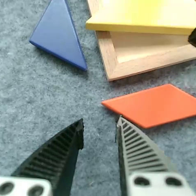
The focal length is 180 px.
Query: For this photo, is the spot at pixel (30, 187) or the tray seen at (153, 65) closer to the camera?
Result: spot at pixel (30, 187)
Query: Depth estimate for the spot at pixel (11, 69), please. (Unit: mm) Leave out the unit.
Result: 137
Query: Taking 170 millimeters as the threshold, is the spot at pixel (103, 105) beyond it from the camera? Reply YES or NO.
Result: NO
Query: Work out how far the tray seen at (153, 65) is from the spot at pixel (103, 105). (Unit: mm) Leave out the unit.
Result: 43
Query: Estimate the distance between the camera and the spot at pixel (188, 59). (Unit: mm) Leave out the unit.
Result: 129
